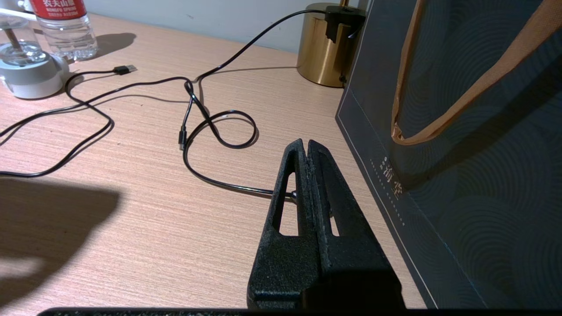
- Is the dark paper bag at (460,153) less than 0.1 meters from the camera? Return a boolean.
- false
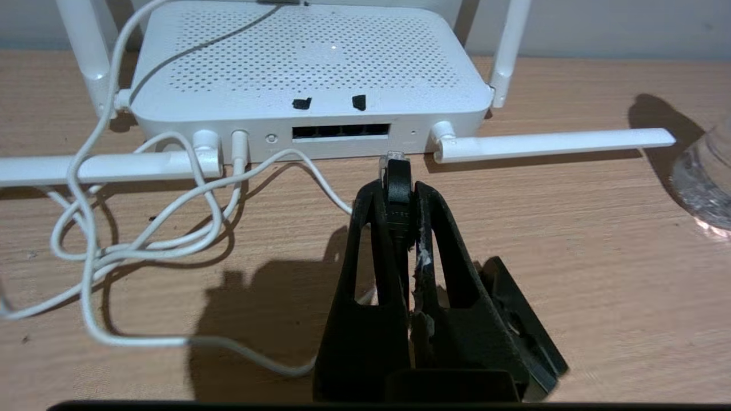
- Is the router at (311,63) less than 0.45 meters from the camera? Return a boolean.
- true
